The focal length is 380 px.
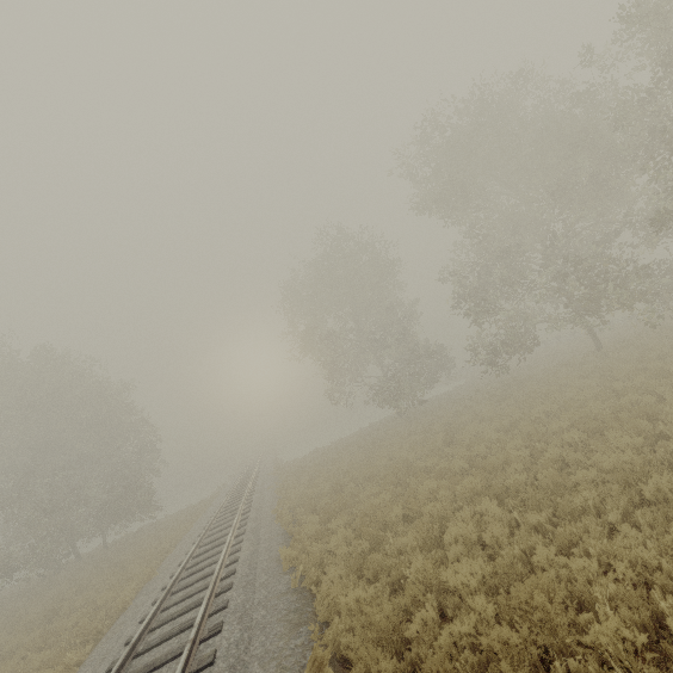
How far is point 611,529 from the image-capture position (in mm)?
6522

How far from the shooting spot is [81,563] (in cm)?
2850

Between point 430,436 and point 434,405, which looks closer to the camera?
point 430,436

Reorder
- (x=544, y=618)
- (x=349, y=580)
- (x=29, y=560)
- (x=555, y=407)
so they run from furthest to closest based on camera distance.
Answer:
(x=29, y=560) → (x=555, y=407) → (x=349, y=580) → (x=544, y=618)

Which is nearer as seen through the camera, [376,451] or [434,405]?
[376,451]

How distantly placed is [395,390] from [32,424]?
980 inches

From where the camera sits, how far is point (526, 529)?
7250 mm

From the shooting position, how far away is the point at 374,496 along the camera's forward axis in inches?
543

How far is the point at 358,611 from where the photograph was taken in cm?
689

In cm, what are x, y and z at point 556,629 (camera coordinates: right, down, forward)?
(272, 360, 461)

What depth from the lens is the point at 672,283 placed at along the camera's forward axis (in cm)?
1969

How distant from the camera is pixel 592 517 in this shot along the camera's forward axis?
698cm

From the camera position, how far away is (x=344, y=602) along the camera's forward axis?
22.7 feet

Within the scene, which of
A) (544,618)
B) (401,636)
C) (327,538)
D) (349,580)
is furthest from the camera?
(327,538)

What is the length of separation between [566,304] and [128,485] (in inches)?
1235

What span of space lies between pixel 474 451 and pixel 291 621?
832 cm

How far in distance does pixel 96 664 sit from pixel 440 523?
28.6ft

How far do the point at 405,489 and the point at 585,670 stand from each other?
29.9 ft

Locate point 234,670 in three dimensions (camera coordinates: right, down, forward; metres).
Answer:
(-1.61, 5.36, 6.31)

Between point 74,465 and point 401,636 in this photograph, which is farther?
point 74,465

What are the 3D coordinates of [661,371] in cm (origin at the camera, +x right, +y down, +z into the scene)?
(1127, 121, 1266)
